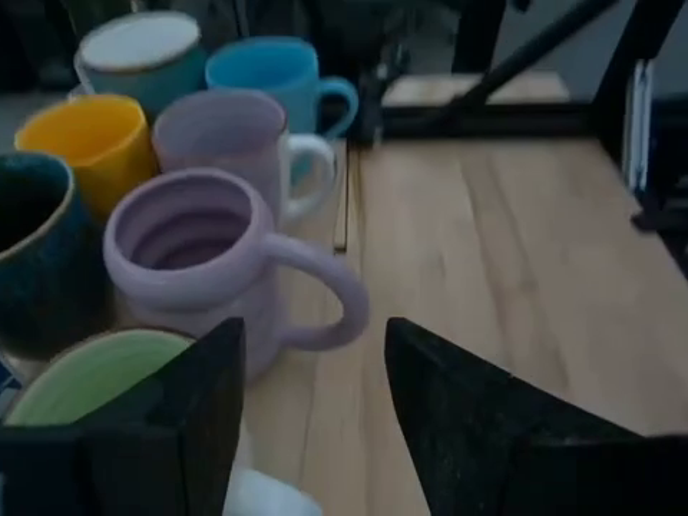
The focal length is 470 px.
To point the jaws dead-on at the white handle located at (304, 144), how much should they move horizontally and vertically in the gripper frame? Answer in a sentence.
Go 0.004 metres to the right and 0.025 metres up.
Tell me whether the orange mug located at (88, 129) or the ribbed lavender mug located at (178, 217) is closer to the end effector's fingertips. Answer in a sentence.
The ribbed lavender mug — that one's closer.
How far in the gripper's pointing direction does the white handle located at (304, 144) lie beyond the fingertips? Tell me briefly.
0.210 metres more.
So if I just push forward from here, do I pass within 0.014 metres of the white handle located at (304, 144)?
No
